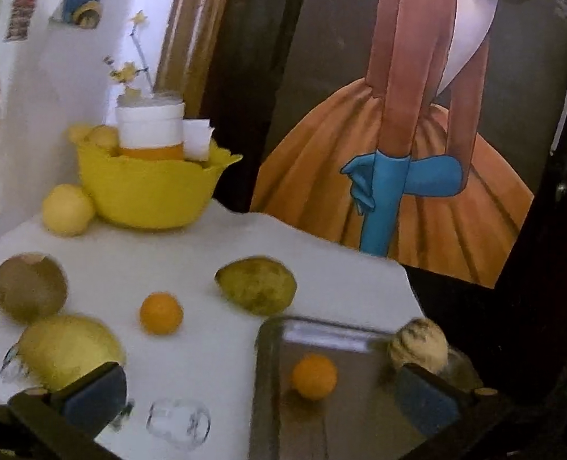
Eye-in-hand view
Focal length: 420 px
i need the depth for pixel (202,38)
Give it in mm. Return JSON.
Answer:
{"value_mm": 555}
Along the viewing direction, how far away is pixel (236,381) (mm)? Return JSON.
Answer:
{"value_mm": 295}
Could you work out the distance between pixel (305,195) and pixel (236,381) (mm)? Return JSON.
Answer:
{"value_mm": 593}
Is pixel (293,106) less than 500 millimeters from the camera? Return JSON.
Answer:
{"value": false}
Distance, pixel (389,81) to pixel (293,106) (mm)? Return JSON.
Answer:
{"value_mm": 194}
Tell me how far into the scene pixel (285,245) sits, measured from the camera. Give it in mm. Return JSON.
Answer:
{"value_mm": 564}
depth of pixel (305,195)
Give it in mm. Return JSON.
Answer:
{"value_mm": 854}
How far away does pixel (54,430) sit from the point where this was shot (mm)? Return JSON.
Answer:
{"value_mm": 68}
